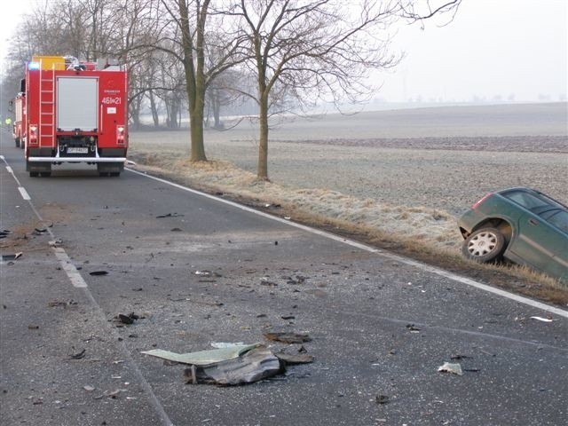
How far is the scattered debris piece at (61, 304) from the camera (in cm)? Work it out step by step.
Edge pixels: (47, 304), (78, 303)
Physical size ~ 27.5 cm
Size in pixels = sqrt((78 - 47)**2 + (304 - 303)**2) = 31 px
Focal length ~ 810 px
Distance from the camera = focal length * physical size / size in pixels = 810 * 27.5 / 31 = 718.5 cm
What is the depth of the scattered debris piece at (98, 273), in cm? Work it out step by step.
Edge pixels: (89, 274), (108, 272)
Physical size ~ 20.6 cm
Size in pixels = sqrt((108 - 89)**2 + (274 - 272)**2) = 19 px
Distance from the camera = focal length * physical size / size in pixels = 810 * 20.6 / 19 = 878.2 cm
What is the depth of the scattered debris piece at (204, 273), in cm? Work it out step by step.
Edge pixels: (194, 272), (211, 274)
Physical size ~ 18.2 cm
Size in pixels = sqrt((211 - 194)**2 + (274 - 272)**2) = 17 px
Distance from the camera = focal length * physical size / size in pixels = 810 * 18.2 / 17 = 867.2 cm
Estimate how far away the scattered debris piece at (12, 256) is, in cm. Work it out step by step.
Edge pixels: (0, 258), (22, 255)
Physical size ~ 28.1 cm
Size in pixels = sqrt((22 - 0)**2 + (258 - 255)**2) = 22 px
Distance from the camera = focal length * physical size / size in pixels = 810 * 28.1 / 22 = 1034.6 cm
